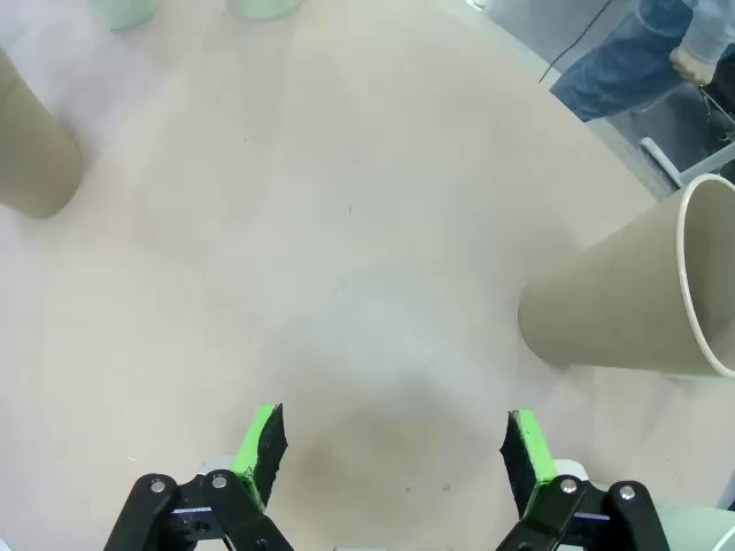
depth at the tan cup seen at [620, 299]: 16 cm
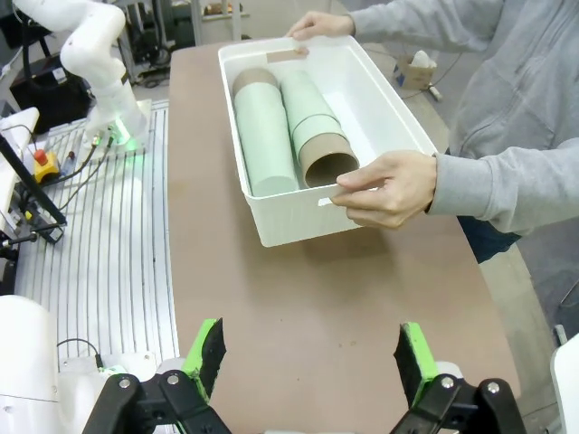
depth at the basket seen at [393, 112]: 48 cm
